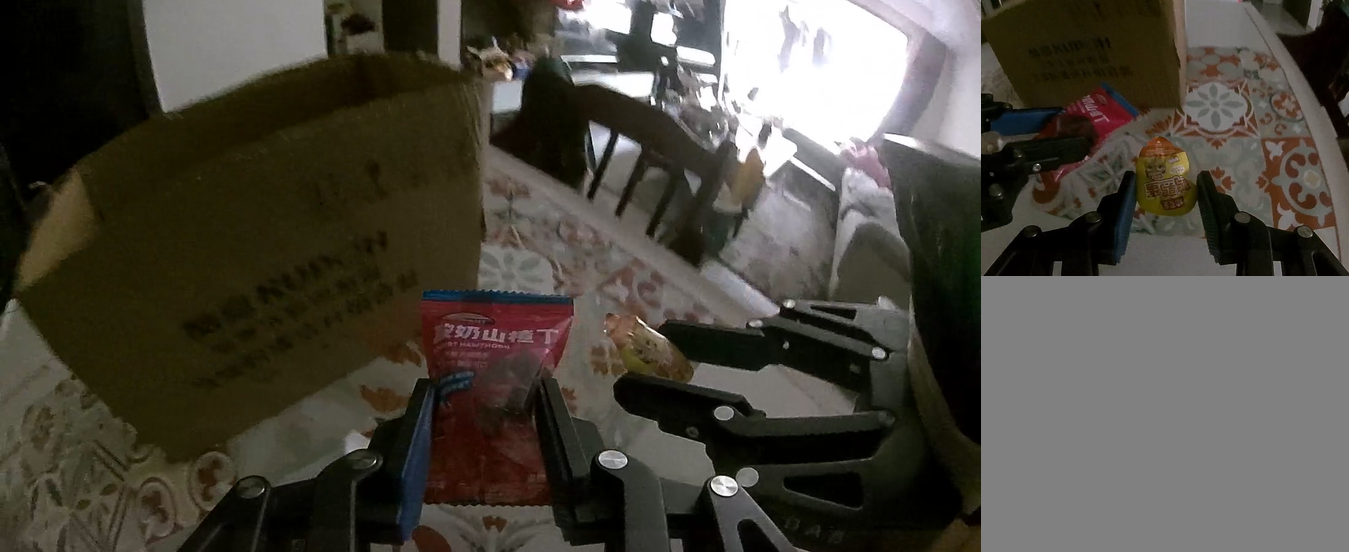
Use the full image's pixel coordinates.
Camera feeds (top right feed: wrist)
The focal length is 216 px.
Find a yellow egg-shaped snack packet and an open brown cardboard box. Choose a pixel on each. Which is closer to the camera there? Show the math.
Yellow egg-shaped snack packet: at (1166, 186), depth ≈ 10.5 cm
Open brown cardboard box: at (1094, 42), depth ≈ 18.2 cm
Compare the depths: 10.5 < 18.2
Closer to the camera: yellow egg-shaped snack packet
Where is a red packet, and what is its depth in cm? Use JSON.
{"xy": [1104, 112], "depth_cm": 13.3}
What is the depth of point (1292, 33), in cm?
199.2
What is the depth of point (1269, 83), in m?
0.257
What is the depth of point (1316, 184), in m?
0.155
